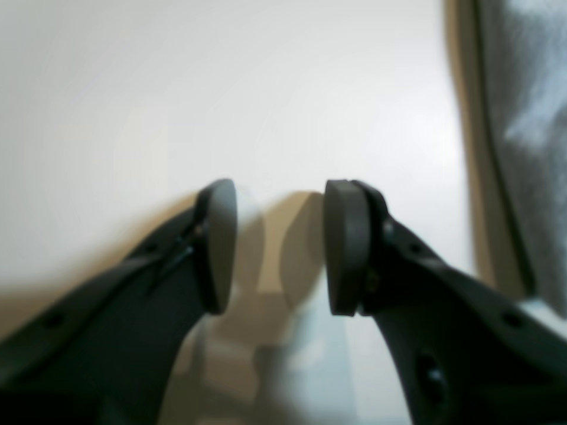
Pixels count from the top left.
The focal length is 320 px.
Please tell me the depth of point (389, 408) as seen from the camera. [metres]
About 0.137 metres.
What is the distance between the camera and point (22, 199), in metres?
0.126 metres from the camera.
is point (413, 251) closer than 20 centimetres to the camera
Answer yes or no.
yes
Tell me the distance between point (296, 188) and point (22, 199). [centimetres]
They're about 10.8 centimetres apart.
